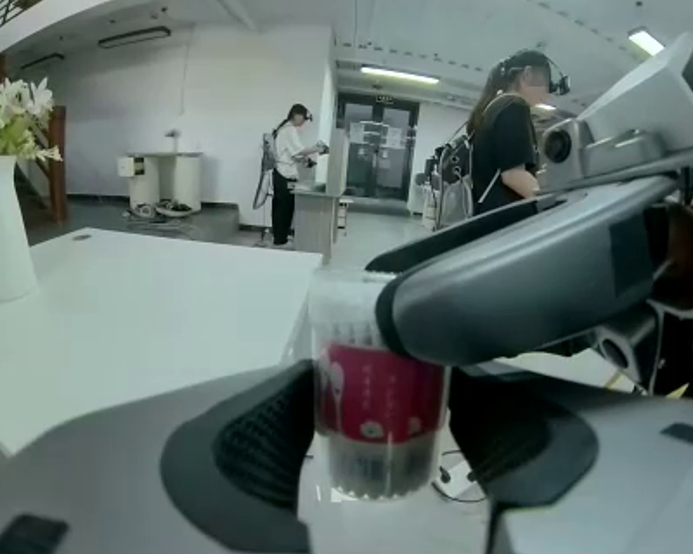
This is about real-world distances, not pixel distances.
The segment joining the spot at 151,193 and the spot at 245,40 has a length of 226.3 centimetres.
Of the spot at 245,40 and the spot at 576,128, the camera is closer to the spot at 576,128.
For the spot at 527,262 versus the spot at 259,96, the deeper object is the spot at 259,96.
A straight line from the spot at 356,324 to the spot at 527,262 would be 4.8 centimetres long.
